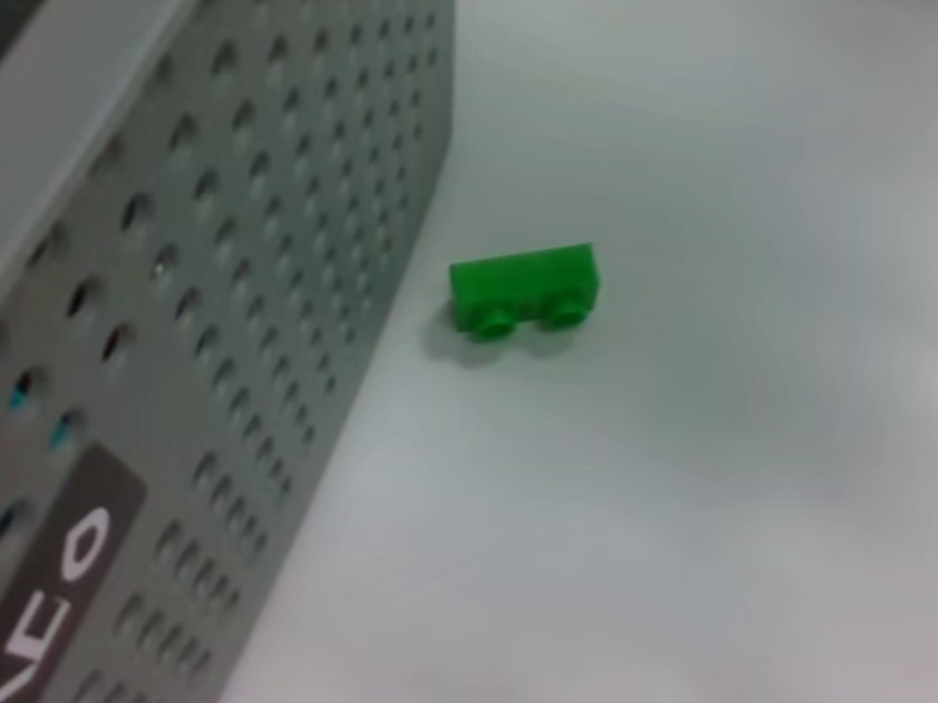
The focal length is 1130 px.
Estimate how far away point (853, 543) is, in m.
0.23
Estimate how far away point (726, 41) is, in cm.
29.0
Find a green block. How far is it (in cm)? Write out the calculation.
Position in the image: (538, 287)
Edges: (455, 304), (598, 283)
Span in pixels = sqrt((598 - 455)^2 + (304 - 283)^2) = 145 px
Actual span: about 3.1 cm
Distance = focal length * actual span / span in pixels = 1130 * 3.1 / 145 = 24.2 cm
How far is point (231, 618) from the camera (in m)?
0.19
